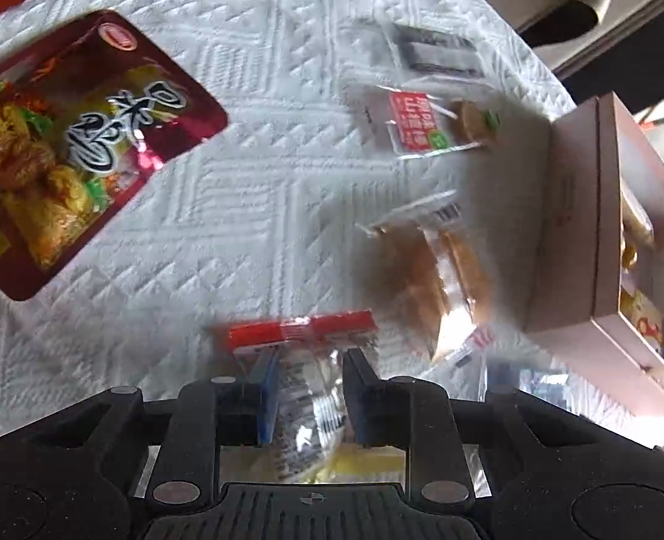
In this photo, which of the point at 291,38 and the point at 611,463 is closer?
the point at 611,463

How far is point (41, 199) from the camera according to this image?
14.6 centimetres

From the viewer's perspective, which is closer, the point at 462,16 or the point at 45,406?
the point at 45,406

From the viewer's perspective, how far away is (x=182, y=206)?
0.19 metres

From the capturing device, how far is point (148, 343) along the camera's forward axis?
0.17m

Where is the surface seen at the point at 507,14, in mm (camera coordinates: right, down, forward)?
(269, -378, 569)

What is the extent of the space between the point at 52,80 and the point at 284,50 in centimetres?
12.7

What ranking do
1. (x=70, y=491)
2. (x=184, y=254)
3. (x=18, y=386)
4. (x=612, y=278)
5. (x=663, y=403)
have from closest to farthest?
(x=70, y=491) → (x=18, y=386) → (x=184, y=254) → (x=612, y=278) → (x=663, y=403)

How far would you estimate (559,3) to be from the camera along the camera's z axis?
50.6cm

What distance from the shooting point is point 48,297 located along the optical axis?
0.15m

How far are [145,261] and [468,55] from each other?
26.8 cm

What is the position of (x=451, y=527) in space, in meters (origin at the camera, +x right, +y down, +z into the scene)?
(0.018, 0.037, 0.057)

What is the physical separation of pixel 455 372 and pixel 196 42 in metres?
0.22

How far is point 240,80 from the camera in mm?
214

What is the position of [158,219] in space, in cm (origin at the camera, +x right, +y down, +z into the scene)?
(-7.3, -2.1, 18.1)

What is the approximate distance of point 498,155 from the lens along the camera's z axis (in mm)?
297

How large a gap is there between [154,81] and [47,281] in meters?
0.10

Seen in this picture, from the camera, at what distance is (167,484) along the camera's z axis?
0.209ft

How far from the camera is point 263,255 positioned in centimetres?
20.0

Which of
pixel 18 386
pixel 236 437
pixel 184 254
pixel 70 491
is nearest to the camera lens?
pixel 70 491

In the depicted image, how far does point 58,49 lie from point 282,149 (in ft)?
0.40

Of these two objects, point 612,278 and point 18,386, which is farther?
point 612,278

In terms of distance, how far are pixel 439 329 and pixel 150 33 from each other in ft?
0.67
